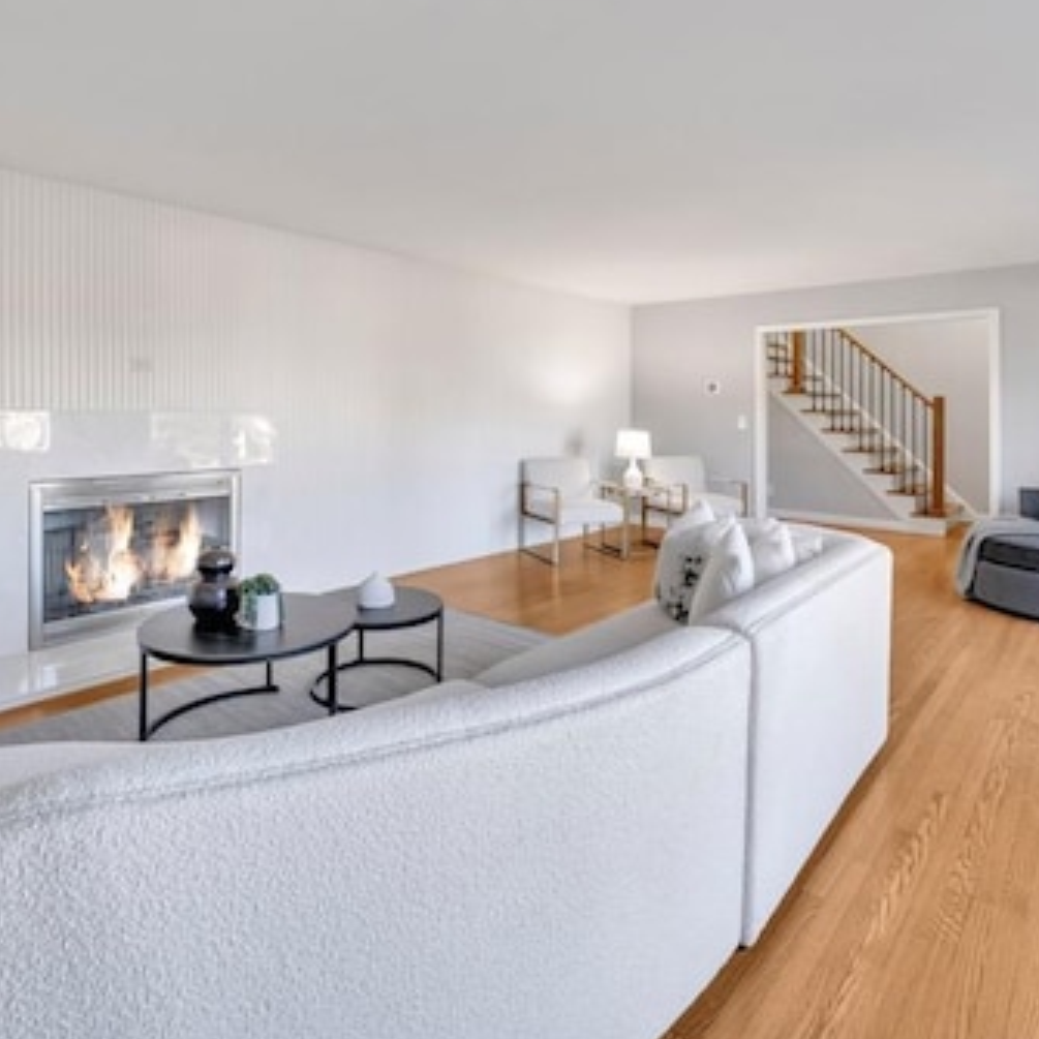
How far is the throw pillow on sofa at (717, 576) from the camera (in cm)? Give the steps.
Edges: (735, 518), (697, 621)
Real size ≈ 31.6 cm
Apparent size = √((735 − 697)² + (621 − 518)²) = 110 px
Focal length ≈ 760 px
Distance = focal length × real size / apparent size = 760 × 31.6 / 110 = 218.3 cm
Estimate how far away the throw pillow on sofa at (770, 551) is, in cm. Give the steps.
Edges: (752, 519), (765, 581)
Real size ≈ 20.0 cm
Apparent size = √((765 − 752)² + (581 − 519)²) = 63 px
Distance = focal length × real size / apparent size = 760 × 20.0 / 63 = 241.3 cm
